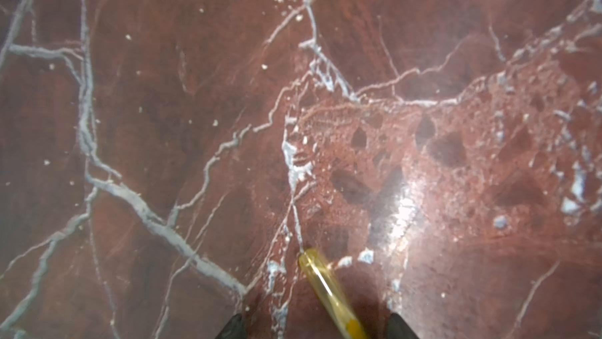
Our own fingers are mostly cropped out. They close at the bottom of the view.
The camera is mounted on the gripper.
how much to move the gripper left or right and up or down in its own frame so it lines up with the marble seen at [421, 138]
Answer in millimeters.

The in-plane displacement from the gripper axis to the marble seen at [421, 138] amounts to 45mm right and 66mm up.

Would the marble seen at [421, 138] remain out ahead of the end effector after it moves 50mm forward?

no

